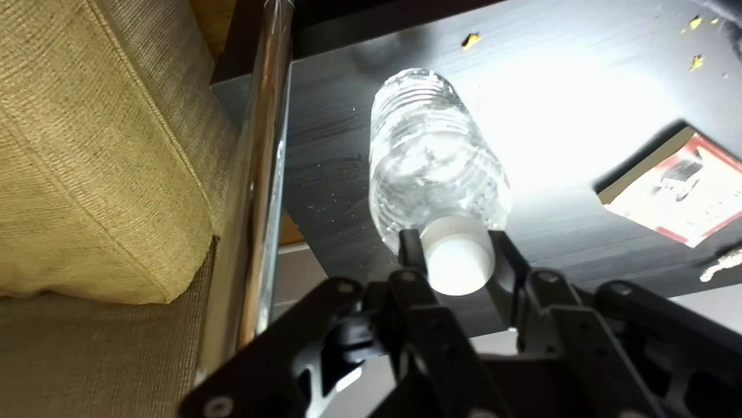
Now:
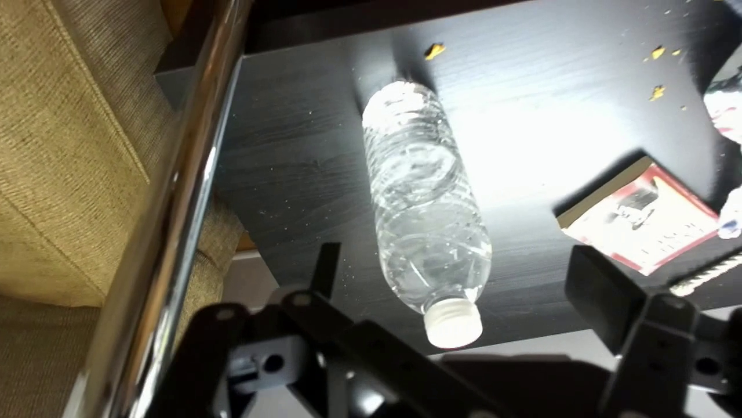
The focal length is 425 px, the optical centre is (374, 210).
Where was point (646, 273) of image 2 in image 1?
[692, 245]
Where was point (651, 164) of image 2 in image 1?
[694, 134]
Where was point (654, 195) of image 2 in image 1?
[698, 165]
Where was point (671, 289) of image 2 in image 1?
[719, 260]
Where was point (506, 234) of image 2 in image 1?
[547, 214]
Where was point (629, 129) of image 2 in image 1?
[669, 101]
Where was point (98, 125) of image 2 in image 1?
[155, 135]
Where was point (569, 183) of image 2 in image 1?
[609, 159]
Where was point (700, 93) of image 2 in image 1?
[739, 59]
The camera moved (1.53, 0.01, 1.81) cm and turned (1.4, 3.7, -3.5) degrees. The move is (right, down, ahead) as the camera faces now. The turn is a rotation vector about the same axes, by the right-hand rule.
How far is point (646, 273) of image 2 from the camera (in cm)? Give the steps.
Same point in image 1: (692, 245)
Lens distortion: small
With the camera's turn undone = (692, 245) rotated by (-1.4, -3.7, 3.5) degrees = (649, 271)
Disparity in x = 649 - 646 = 3 px, too small to triangulate
Depth by eye ≈ 51.1 cm
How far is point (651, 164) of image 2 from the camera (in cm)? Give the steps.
Same point in image 1: (694, 134)
Lens distortion: small
With the camera's turn undone = (694, 134) rotated by (-1.4, -3.7, 3.5) degrees = (655, 166)
Disparity in x = 655 - 651 = 4 px, too small to triangulate
Depth by eye ≈ 39.1 cm
